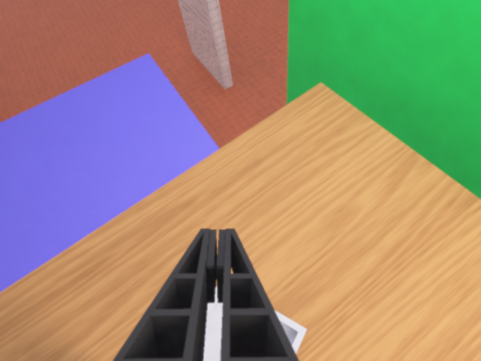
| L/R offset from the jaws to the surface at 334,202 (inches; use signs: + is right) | 5.6 |
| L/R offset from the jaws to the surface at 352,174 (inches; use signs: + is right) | 6.9 |
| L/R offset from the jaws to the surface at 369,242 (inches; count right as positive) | 7.0 |
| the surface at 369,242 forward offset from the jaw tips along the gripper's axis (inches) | 9.6 |
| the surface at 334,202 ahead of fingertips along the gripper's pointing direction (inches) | 11.6 |
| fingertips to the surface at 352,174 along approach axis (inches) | 13.0 |
